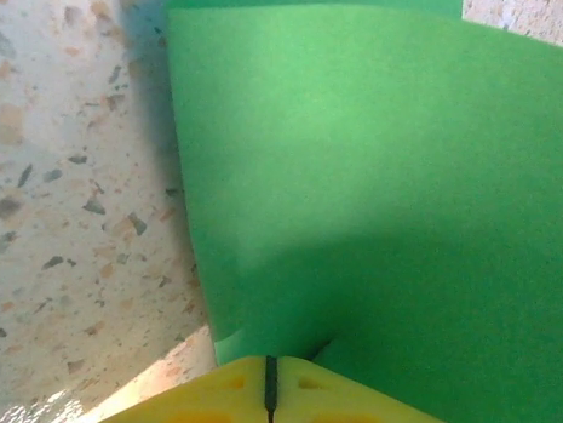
- Compute the depth of pixel column 250, row 51 in camera coordinates. Round it. Spell it out.
- eight centimetres
- Say which is nearer to the lens: pixel column 78, row 76 or the paper at column 423, row 196.
- pixel column 78, row 76
- What distance is there between pixel column 167, row 45 and the paper at column 423, row 196? Round it. Spell it out.
- five centimetres
- Report the depth value at pixel column 453, row 342. Round it. Spell it out.
- nine centimetres
